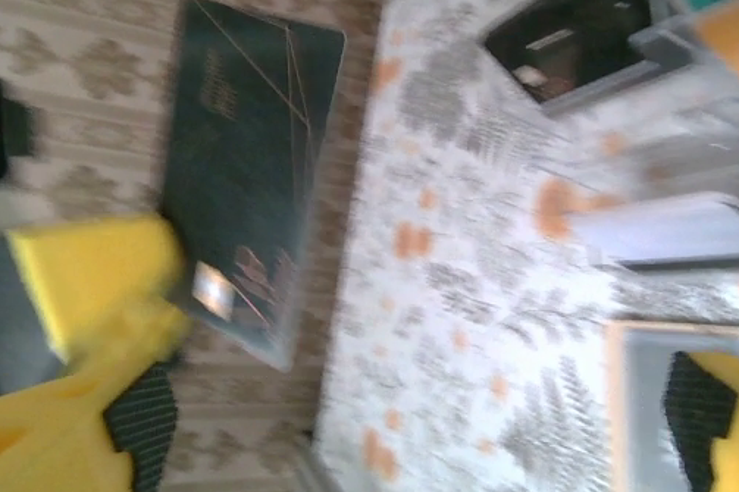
Looking at the image, how far left or right of the fingertips is the dark card seen at 249,181? 42 mm left.
What's the along-axis gap between the gripper tips and the dark card seen at 249,181? 59 mm.
